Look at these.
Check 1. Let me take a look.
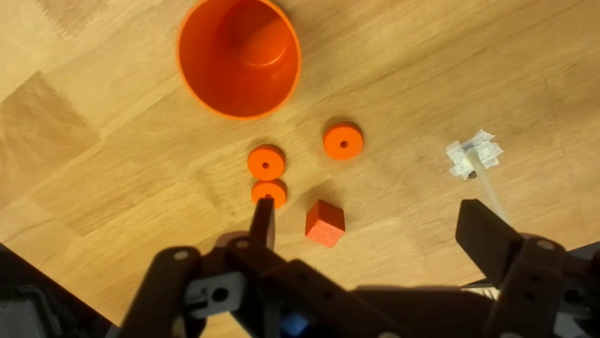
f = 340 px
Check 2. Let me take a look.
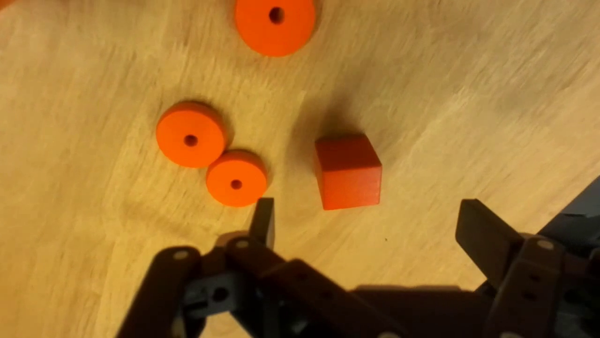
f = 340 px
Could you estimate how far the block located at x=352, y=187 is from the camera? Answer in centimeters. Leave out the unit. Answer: 18.3
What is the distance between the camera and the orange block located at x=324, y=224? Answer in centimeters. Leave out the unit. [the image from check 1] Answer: 33.7
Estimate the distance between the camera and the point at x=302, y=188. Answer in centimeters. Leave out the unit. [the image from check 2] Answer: 22.4
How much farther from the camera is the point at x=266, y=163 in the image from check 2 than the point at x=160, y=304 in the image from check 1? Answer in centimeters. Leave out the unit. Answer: 12.3
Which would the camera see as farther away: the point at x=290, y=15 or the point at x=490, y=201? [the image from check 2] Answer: point at x=490, y=201
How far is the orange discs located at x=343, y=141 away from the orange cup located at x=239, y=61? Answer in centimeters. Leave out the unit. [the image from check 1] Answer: 11.7
